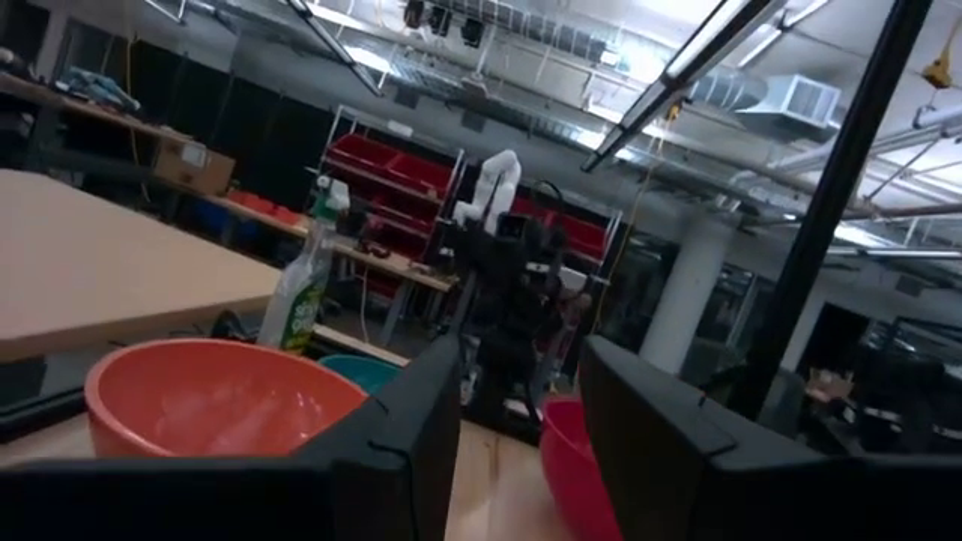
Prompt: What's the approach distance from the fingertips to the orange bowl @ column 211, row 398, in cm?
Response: ~26.8 centimeters

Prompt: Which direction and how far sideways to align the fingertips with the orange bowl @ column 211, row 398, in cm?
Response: 25.4 centimeters to the left

